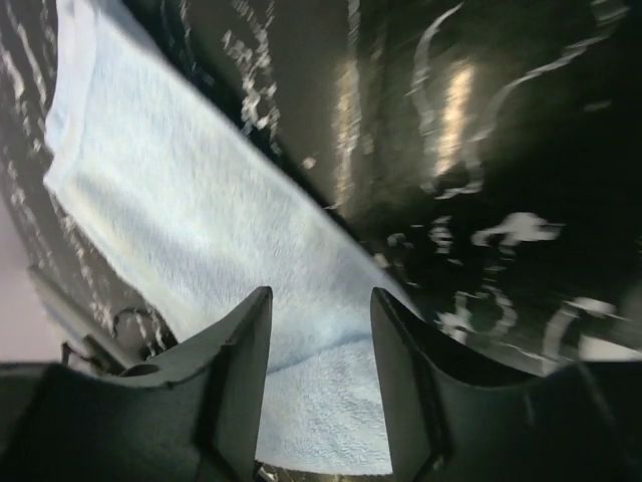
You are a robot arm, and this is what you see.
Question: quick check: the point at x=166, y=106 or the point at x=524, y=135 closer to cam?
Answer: The point at x=524, y=135.

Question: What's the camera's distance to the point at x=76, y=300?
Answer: 0.516 m.

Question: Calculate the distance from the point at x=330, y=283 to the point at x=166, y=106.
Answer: 0.123 m.

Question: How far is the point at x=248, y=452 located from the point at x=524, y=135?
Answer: 0.115 m.

